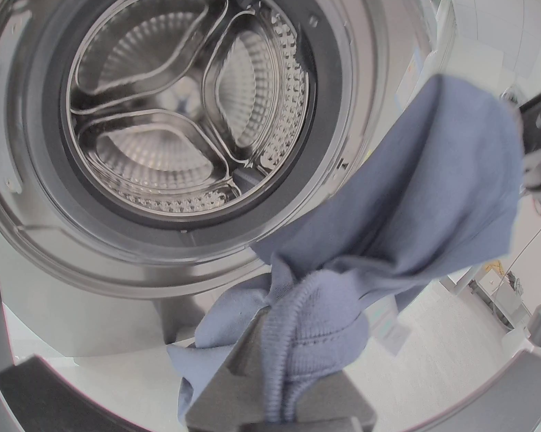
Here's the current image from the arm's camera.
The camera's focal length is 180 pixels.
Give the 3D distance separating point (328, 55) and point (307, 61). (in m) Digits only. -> 0.036
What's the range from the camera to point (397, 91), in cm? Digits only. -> 21.2
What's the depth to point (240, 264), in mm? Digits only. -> 277
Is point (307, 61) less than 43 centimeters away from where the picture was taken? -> yes
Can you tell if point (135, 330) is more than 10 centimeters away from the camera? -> yes
